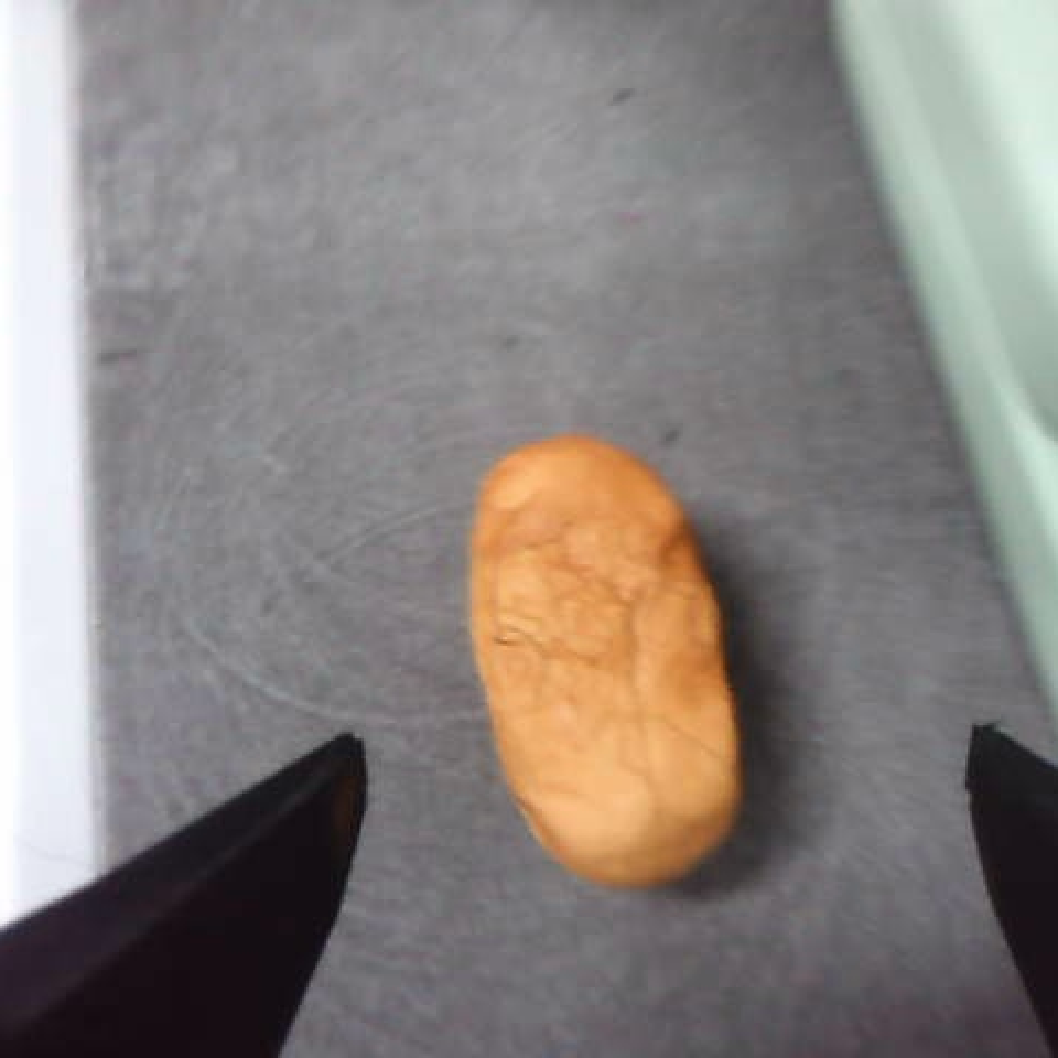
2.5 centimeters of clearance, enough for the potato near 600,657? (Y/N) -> N
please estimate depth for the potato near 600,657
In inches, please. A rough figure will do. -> about 8 inches
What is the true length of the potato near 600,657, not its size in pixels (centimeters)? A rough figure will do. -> about 9 centimeters
